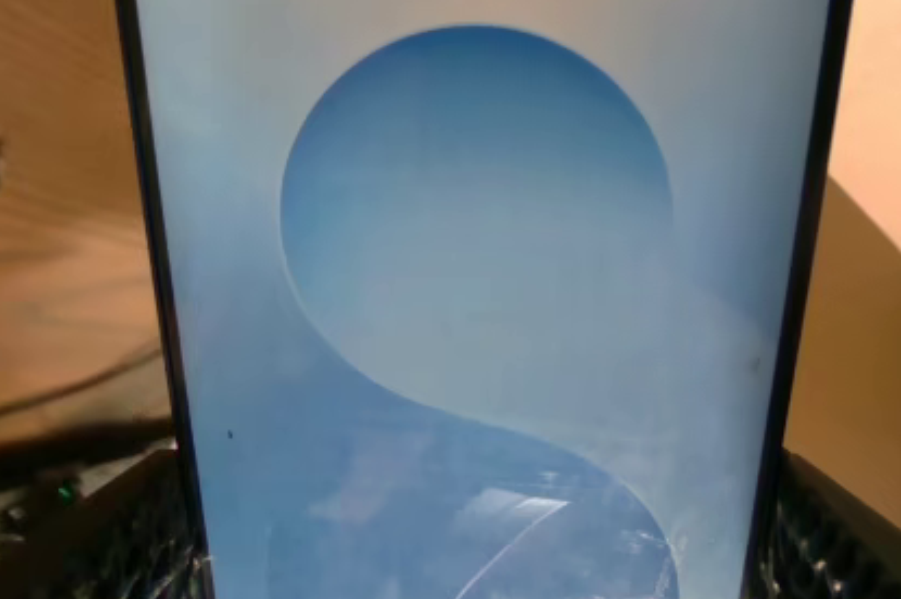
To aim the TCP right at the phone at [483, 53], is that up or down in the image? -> Up.
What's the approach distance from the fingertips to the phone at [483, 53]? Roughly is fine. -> About 7mm.
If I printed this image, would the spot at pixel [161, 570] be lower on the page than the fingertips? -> Yes.
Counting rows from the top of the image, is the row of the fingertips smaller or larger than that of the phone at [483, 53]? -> Larger.
